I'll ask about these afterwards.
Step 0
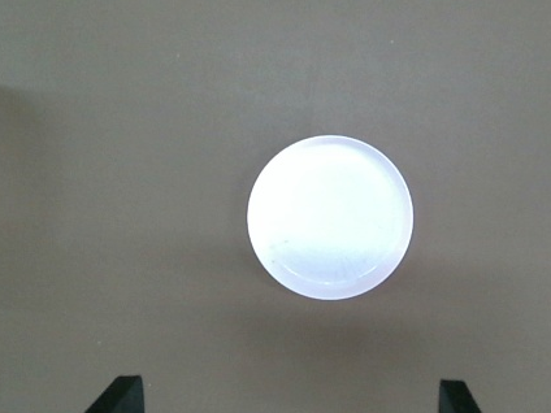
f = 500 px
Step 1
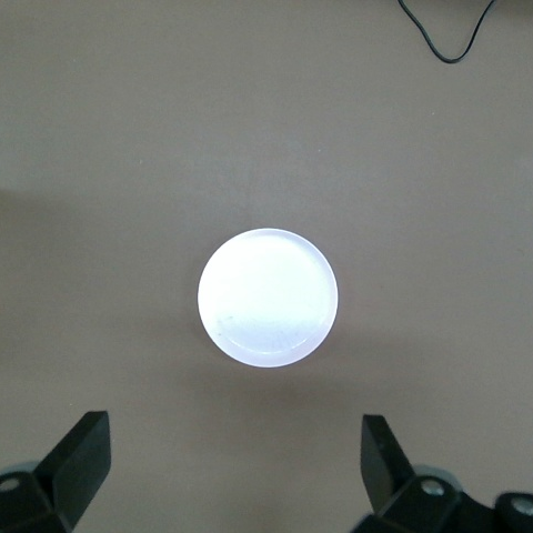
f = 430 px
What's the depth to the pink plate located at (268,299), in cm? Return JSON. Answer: {"result_cm": 58}
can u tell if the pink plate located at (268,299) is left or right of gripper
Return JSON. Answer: {"result": "right"}
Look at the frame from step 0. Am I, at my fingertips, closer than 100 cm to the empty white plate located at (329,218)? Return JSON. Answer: {"result": true}
